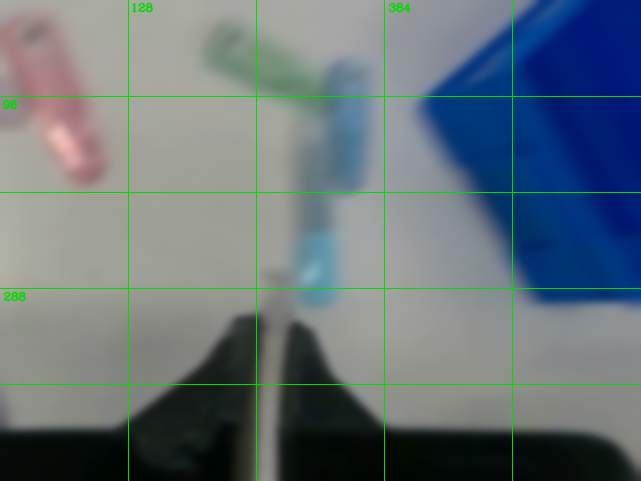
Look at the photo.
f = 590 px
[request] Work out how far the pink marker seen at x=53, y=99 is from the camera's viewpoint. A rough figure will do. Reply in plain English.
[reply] The pink marker seen at x=53, y=99 appears at a camera distance of 0.29 m.
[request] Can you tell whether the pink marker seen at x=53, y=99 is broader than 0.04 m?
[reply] no
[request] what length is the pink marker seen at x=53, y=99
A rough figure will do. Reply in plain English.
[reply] In real life, the pink marker seen at x=53, y=99 is about 0.09 m long.
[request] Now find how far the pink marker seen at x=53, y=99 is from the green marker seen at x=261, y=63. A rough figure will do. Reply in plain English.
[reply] The actual distance between the green marker seen at x=261, y=63 and the pink marker seen at x=53, y=99 is close to 0.12 m.
